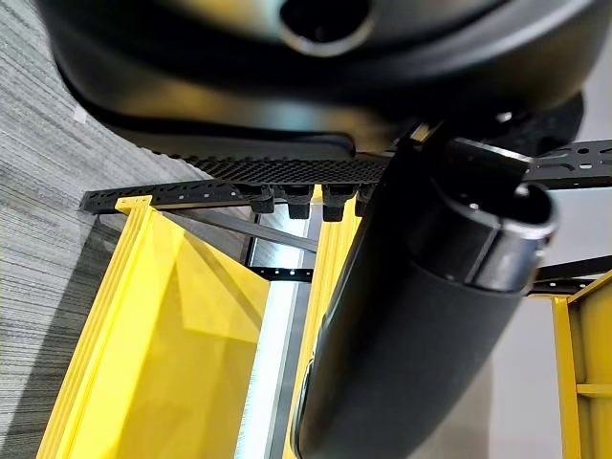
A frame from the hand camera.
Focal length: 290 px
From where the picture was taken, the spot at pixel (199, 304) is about 63.8 centimeters away.
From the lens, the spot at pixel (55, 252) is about 55.1 centimeters away.
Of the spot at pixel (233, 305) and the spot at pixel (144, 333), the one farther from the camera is the spot at pixel (233, 305).
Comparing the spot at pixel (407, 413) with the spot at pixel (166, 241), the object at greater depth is the spot at pixel (166, 241).
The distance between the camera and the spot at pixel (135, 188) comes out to 55.2 centimeters.
